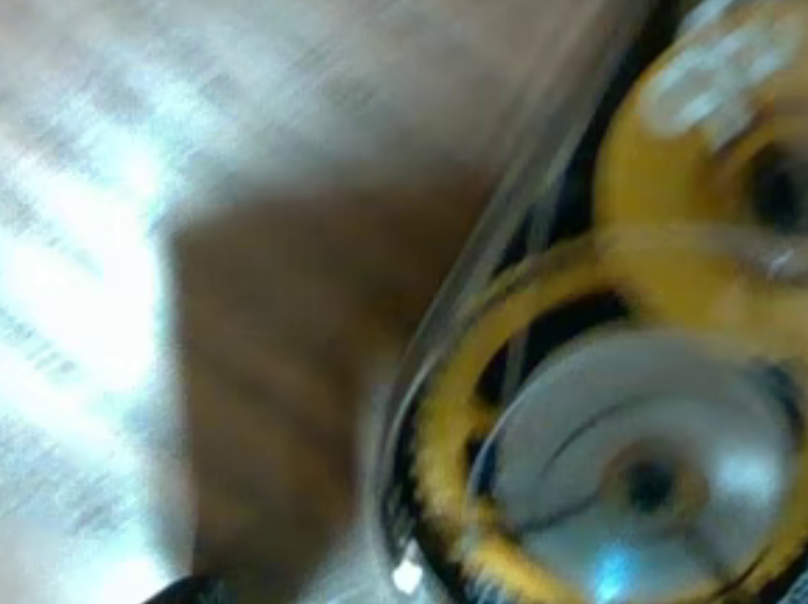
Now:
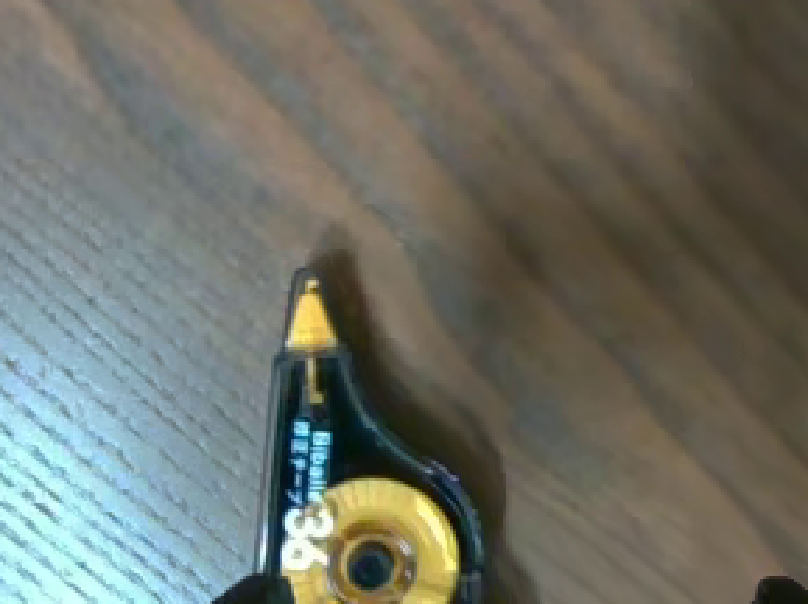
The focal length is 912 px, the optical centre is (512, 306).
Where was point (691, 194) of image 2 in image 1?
out of view
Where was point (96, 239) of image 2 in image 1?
out of view
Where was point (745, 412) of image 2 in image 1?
out of view
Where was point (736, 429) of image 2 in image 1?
out of view
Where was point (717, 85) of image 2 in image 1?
out of view
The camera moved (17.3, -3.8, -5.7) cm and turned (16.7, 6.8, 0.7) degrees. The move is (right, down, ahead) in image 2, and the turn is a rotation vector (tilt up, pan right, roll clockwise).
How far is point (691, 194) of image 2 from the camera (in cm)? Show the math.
Same point in image 1: out of view, so can't triangulate
Depth ~ 16.8 cm
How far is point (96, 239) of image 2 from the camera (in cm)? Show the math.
Same point in image 1: out of view, so can't triangulate
Depth ~ 15.2 cm
